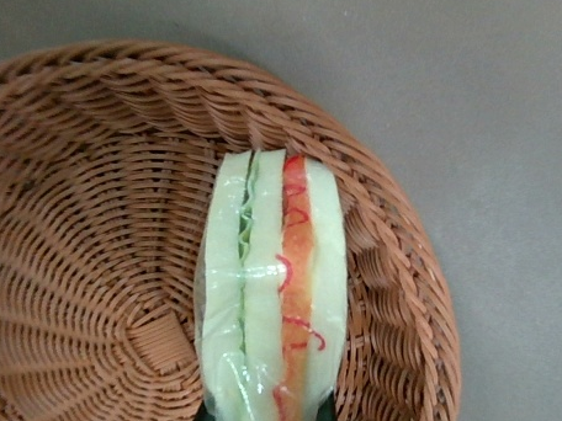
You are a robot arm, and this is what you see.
Input: distance camera point [143, 208]
[m]
Output: approximately 0.252 m
Input: I'd like the distance from the camera to point [534, 42]. [m]
Output: approximately 0.223 m
Input: Straight-line distance, point [534, 42] to the reddish-brown wicker basket located at [68, 233] (m)?
Output: approximately 0.255 m
Input: If I'm looking through this camera, how far away is the reddish-brown wicker basket located at [68, 233] (m)?
Output: approximately 0.260 m
Input: What is the direct line distance between point [143, 208] and point [212, 120] (m)?
Output: approximately 0.062 m
Input: Next, the distance between point [371, 314] and point [555, 410]. [m]
Output: approximately 0.118 m
Input: Distance of point [212, 120] from camera < 0.09 m? True or false?
Output: false
Input: What's the camera depth reading for point [555, 410] (m)?
Output: approximately 0.245 m
